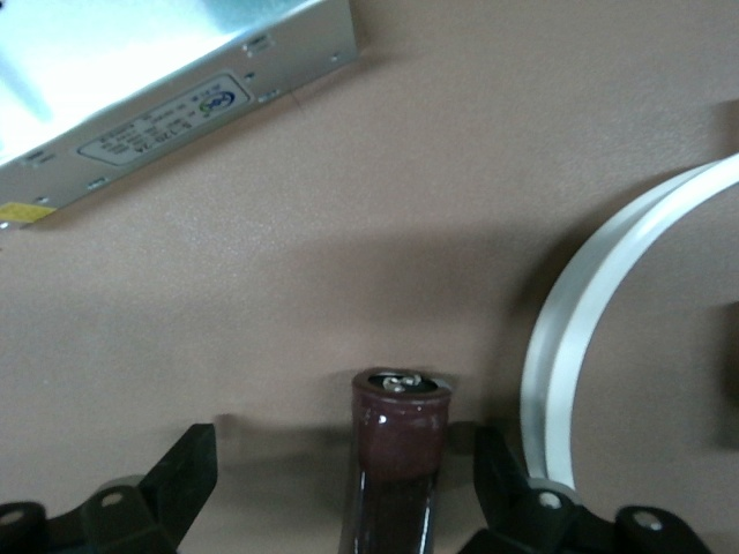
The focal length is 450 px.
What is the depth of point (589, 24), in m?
0.141
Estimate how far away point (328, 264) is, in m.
0.149
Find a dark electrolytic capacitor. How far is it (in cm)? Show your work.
Location: (398, 444)
Endpoints: (353, 459), (440, 466)
Size in the image = sqrt((440 - 353)^2 + (466 - 459)^2) = 87 px
Real size ≈ 2.6 cm
Distance from the camera = focal length * real size / size in the image = 450 * 2.6 / 87 = 13.4 cm
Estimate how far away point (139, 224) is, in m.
0.151
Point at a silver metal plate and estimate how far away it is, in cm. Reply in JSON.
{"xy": [150, 81], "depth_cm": 11.0}
